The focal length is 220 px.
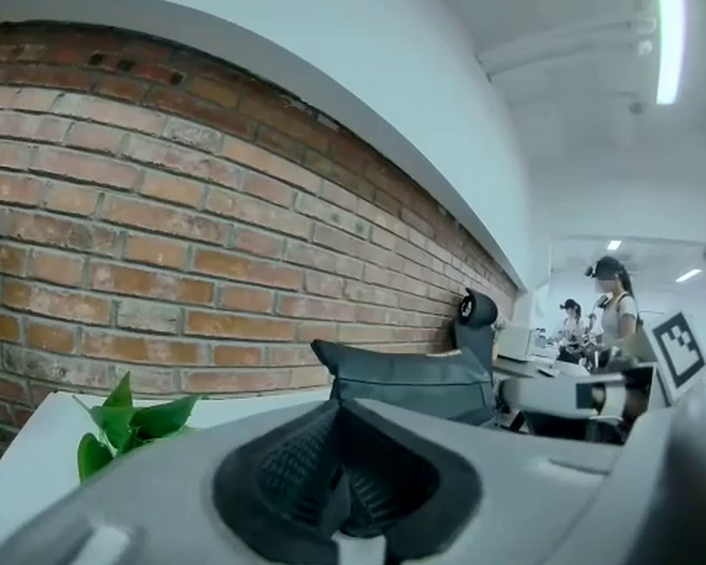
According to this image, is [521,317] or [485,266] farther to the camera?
[521,317]

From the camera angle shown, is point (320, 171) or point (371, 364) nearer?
point (371, 364)

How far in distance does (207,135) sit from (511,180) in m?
1.78

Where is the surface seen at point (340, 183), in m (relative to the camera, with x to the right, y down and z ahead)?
(-0.030, -0.257, 0.545)

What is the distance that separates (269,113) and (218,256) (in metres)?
0.34

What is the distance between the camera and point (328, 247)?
533 millimetres

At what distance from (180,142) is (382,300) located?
2.080 ft

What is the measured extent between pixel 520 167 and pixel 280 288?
2306mm

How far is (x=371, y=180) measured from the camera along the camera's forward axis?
61.4 centimetres

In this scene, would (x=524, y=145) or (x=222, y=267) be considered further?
(x=524, y=145)

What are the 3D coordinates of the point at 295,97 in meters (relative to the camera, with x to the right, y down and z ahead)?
(-0.132, -0.451, 0.437)

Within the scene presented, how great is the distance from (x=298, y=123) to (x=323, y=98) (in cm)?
8.4

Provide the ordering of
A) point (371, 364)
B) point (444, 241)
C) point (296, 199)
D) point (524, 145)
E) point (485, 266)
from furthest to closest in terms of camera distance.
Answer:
point (524, 145) → point (485, 266) → point (444, 241) → point (296, 199) → point (371, 364)

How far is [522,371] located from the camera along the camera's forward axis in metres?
1.08

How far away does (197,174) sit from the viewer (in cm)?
33.0

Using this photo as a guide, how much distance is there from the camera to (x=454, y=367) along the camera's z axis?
1.005ft

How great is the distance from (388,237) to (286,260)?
346 mm

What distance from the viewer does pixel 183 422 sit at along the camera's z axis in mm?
187

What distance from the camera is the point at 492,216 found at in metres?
0.97

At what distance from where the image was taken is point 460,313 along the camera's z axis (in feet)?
3.48

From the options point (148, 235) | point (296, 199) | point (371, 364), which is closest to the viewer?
point (371, 364)

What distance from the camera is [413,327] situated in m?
0.80

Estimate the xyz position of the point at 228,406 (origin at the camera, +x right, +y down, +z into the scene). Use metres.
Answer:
(-0.253, 0.252, 0.369)
